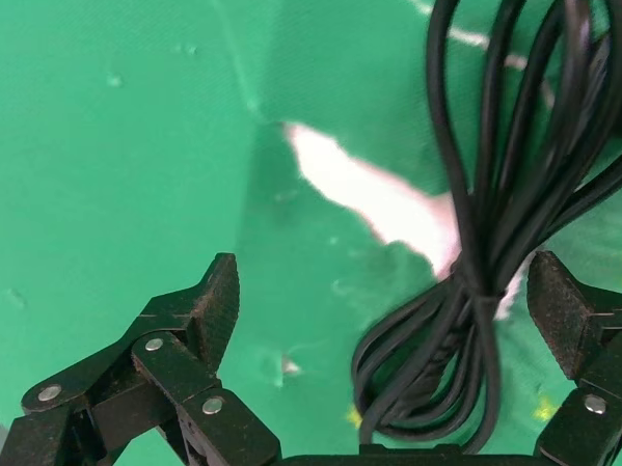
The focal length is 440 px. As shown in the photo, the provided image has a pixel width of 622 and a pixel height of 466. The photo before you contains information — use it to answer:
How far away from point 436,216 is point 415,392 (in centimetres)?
6.9

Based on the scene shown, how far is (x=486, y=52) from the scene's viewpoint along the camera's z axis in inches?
5.01

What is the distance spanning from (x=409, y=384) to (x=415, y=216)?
0.063 meters

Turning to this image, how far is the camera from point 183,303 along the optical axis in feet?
0.416

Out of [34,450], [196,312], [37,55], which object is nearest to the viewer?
[34,450]

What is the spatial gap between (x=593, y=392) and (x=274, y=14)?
14.3 centimetres

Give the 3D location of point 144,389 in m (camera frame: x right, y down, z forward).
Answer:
(-0.036, 0.035, 0.103)

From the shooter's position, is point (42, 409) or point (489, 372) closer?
point (42, 409)

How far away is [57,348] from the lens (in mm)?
256

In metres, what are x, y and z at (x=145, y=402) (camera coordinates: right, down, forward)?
(-0.037, 0.038, 0.104)

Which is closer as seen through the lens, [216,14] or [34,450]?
[34,450]

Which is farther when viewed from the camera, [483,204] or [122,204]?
[122,204]

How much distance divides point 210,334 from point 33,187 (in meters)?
0.146

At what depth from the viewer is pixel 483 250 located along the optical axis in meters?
0.137

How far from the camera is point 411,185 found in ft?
0.507

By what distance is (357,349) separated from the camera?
0.582 ft

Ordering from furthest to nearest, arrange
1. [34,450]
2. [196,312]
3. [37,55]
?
[37,55], [196,312], [34,450]

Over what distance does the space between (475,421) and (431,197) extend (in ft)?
0.305

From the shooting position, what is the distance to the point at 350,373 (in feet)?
0.596

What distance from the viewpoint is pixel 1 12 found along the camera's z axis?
19.7 cm

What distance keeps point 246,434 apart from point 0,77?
0.205 m

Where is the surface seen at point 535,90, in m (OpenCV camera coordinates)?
(0.064, -0.041, 0.123)

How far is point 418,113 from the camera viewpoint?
0.145 metres
